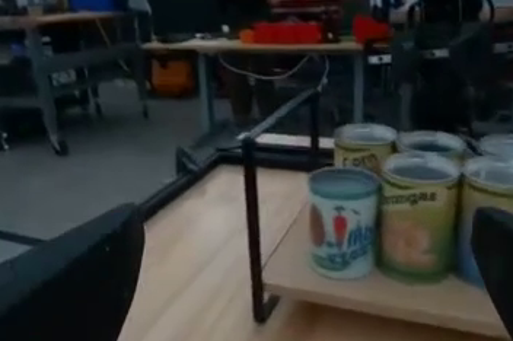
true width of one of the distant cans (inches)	2.5
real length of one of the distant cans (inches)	4.4
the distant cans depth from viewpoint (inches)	15.4
